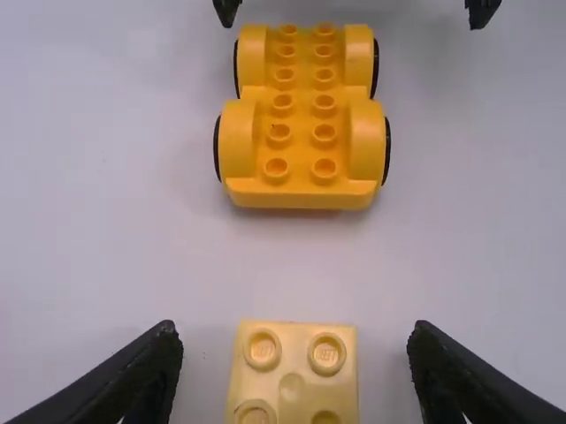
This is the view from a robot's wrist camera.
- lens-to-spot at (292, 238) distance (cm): 13
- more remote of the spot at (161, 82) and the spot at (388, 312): spot at (161, 82)
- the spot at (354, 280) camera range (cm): 12
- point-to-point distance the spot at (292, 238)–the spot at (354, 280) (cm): 3
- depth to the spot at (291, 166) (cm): 12
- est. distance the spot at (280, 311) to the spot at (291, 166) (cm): 5
